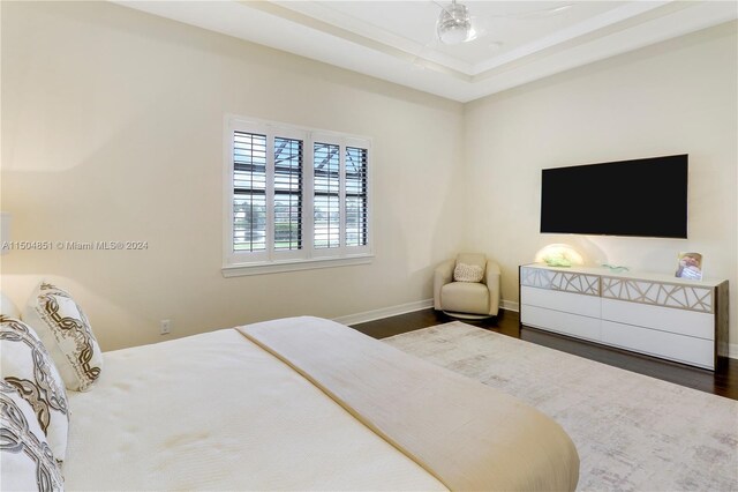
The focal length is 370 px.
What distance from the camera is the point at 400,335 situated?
13.1ft

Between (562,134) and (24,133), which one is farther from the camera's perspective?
(562,134)

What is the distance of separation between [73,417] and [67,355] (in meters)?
0.33

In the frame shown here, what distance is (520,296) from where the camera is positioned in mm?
4441

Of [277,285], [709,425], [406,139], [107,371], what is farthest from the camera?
[406,139]

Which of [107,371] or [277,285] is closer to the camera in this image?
[107,371]

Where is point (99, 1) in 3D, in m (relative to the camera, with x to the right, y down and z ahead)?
(-2.09, -1.89, 2.86)

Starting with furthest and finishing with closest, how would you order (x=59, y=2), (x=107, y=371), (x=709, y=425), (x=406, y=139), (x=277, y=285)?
1. (x=406, y=139)
2. (x=277, y=285)
3. (x=59, y=2)
4. (x=709, y=425)
5. (x=107, y=371)

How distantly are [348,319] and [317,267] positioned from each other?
30.1 inches

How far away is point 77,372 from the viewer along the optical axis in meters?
1.52

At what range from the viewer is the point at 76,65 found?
278 centimetres

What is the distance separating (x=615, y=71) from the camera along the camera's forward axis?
159 inches

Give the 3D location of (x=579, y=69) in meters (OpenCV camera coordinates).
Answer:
(2.47, -2.06, 4.32)

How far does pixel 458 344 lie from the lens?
146 inches

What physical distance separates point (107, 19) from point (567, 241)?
5.05m

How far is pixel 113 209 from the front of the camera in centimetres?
297

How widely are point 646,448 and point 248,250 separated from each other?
3361 millimetres

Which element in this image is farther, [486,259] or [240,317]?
[486,259]

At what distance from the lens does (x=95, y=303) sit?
2920 mm

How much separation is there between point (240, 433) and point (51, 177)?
2.71 m

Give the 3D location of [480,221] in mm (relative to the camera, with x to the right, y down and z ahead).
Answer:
(1651, -368, 5469)

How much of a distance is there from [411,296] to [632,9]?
377 cm

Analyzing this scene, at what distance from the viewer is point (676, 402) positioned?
252 cm
